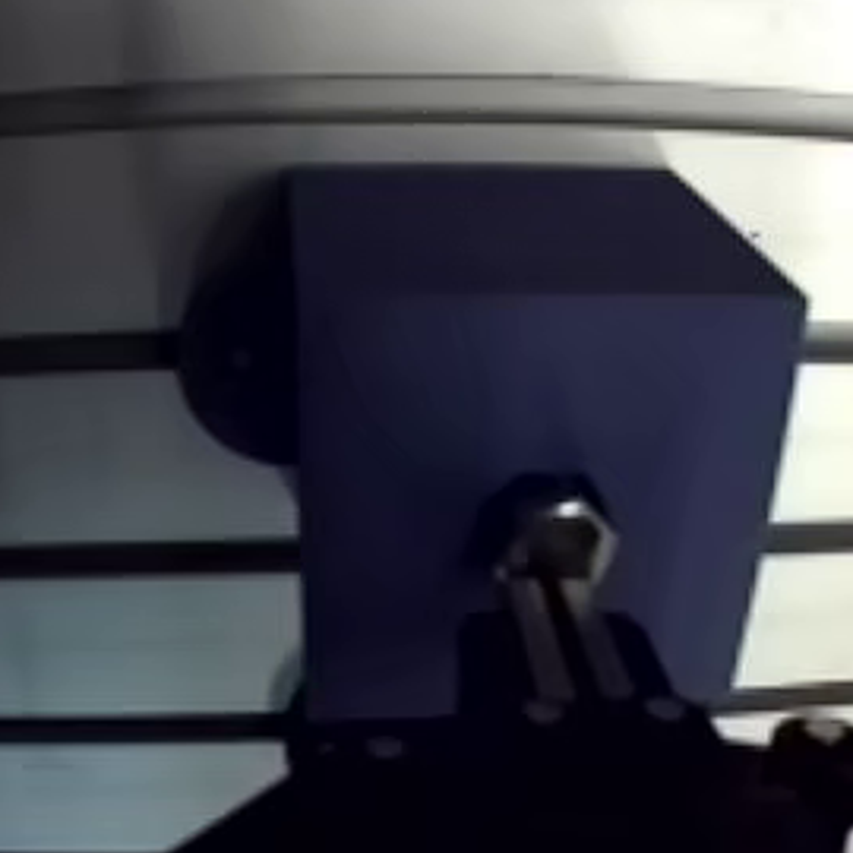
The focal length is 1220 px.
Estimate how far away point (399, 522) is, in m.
0.181
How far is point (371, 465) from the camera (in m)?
0.176
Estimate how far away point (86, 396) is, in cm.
24.5
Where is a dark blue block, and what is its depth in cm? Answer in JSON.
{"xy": [548, 320], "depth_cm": 16.6}
